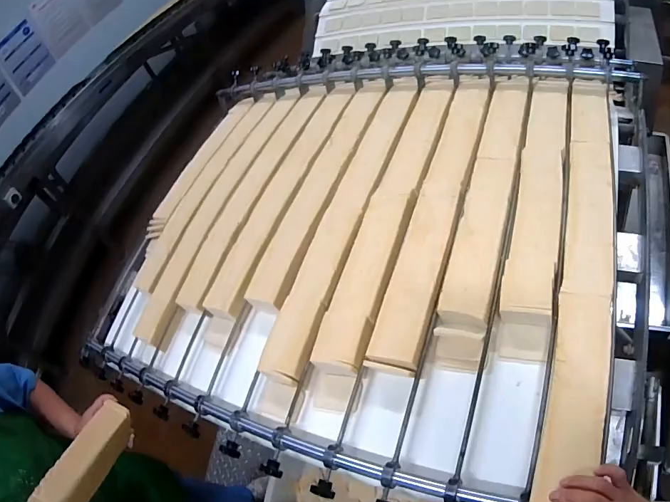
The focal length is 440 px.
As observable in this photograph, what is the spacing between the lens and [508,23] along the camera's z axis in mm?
1216

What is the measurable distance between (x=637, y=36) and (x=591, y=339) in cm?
124.7

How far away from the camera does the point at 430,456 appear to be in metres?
0.555

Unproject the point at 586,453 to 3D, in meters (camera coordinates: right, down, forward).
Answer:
(0.278, 0.238, 0.404)

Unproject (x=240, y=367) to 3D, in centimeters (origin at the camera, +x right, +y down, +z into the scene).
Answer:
(-18.6, 21.3, 79.4)

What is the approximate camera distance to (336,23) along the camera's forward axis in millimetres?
1594

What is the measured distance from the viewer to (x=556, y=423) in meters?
0.454

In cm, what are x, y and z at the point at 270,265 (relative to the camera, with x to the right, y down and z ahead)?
(-12.6, 2.7, 84.2)

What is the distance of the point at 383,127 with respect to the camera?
3.086 feet

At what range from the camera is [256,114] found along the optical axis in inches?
48.15

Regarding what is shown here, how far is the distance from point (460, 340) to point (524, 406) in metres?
0.136

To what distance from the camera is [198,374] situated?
0.832 metres

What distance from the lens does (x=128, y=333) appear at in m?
0.970

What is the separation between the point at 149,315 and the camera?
93.4 cm
